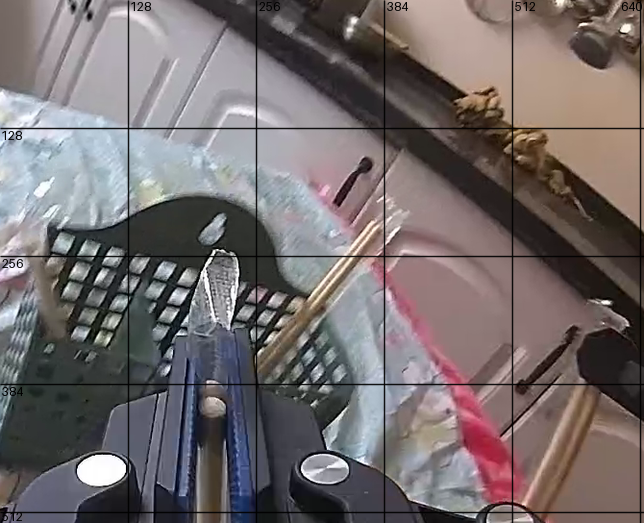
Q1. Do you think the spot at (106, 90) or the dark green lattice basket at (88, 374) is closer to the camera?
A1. The closer one is the dark green lattice basket at (88, 374).

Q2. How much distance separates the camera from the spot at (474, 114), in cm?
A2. Approximately 115.4 centimeters.

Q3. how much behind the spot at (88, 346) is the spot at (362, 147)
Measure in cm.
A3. The gap is 63.6 centimeters.

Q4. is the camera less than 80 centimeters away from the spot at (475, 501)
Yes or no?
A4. yes

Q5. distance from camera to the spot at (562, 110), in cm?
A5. Roughly 123.2 centimeters.

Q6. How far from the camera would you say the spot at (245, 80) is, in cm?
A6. Close to 96.7 centimeters.

